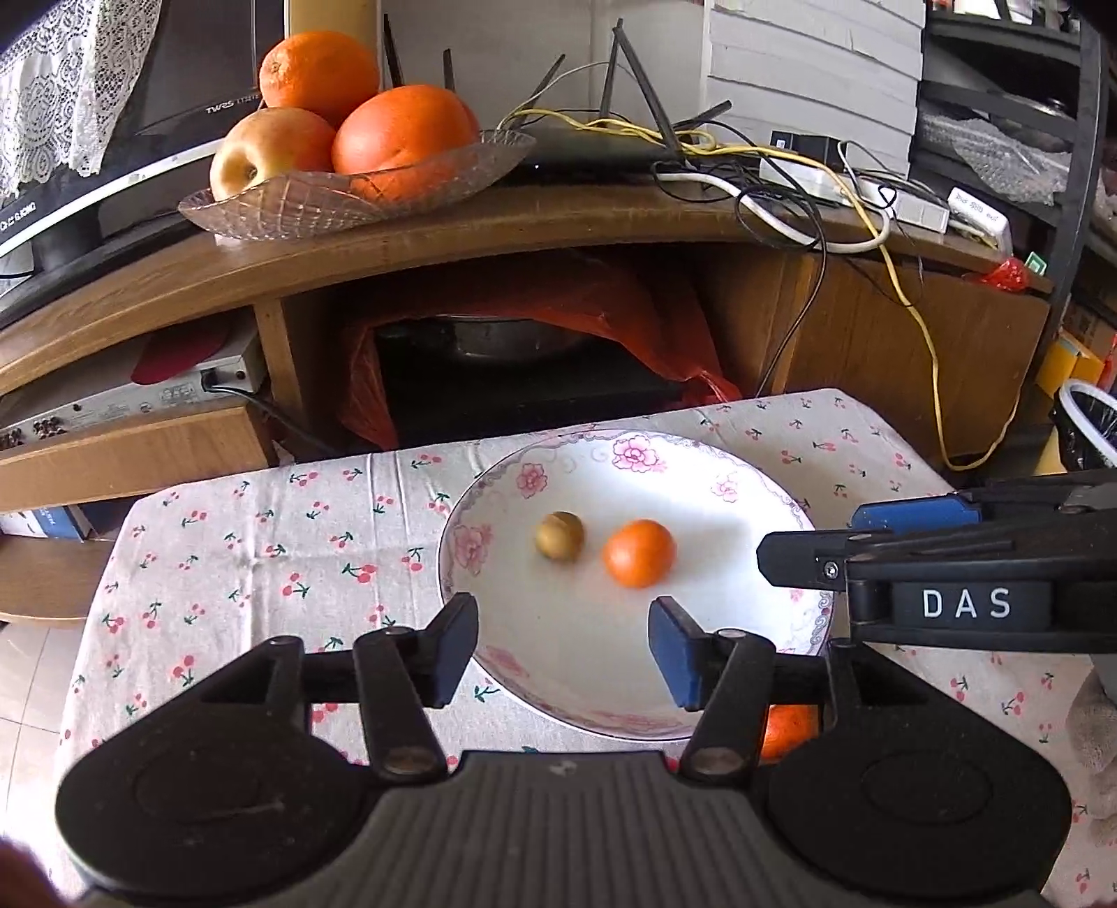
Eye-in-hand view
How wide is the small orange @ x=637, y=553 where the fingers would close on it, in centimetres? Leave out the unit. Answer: 3.4
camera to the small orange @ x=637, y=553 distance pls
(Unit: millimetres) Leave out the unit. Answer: 237
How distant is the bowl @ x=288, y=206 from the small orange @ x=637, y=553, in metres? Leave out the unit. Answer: 0.250
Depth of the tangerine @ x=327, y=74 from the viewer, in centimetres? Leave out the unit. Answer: 22.8
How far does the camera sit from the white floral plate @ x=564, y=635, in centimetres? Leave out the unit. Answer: 22.3
